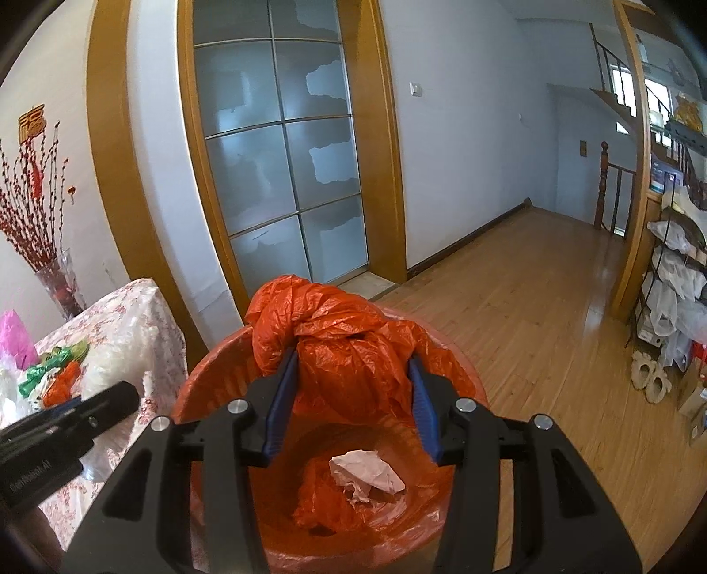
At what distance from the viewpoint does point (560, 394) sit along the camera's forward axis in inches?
33.25

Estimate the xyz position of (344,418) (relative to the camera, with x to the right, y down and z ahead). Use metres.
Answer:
(-0.003, 0.060, 0.116)

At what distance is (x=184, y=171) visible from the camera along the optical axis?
762 millimetres

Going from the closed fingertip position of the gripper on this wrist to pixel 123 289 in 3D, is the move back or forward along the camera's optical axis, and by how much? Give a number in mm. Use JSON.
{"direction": "forward", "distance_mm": 295}

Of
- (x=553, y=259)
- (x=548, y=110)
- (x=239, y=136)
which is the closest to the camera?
(x=239, y=136)

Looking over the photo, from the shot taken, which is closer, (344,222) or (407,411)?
(407,411)

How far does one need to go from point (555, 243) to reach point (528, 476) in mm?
2875

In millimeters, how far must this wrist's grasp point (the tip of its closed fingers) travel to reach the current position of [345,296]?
33

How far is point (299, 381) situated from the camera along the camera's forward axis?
0.113m

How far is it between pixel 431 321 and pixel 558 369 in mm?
731

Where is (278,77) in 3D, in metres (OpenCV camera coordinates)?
(-0.377, -1.090, 1.055)

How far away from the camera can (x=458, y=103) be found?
5.034 ft

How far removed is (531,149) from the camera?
2.640m

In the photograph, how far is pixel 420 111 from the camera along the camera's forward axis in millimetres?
1353

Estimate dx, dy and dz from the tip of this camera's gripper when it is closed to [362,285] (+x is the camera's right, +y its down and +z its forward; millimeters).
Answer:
(72, -57, 1659)

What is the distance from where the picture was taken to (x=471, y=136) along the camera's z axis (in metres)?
1.750

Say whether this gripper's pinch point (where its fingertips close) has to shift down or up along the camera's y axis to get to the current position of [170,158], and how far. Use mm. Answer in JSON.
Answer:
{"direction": "up", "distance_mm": 489}

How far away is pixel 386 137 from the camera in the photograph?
1.292 m

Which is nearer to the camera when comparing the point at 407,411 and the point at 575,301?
the point at 407,411

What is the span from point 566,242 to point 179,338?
3.047 m

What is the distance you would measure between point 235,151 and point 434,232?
4.509ft

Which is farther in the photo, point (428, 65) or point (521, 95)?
point (521, 95)

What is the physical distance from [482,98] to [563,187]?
9.170 ft

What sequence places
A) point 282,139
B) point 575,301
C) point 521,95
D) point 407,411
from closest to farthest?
1. point 407,411
2. point 282,139
3. point 575,301
4. point 521,95

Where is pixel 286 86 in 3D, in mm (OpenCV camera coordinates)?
(-340, -1059, 1102)

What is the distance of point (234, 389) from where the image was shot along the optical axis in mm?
281

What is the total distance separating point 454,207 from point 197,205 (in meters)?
1.724
